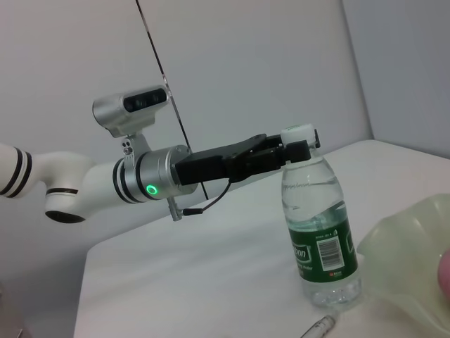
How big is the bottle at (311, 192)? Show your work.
Physical span ≈ 17.8 cm
Endpoints: (297, 126), (335, 306)
Apparent span = √((335 - 297)² + (306 - 126)²) = 184 px
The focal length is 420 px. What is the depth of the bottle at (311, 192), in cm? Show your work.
Distance = focal length · physical span / apparent span = 420 · 17.8 / 184 = 40.6 cm
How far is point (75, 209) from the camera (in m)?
0.503
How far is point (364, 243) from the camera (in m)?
0.418
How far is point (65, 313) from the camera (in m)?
0.798
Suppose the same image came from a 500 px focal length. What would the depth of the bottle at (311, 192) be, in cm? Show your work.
Distance = focal length · physical span / apparent span = 500 · 17.8 / 184 = 48.4 cm
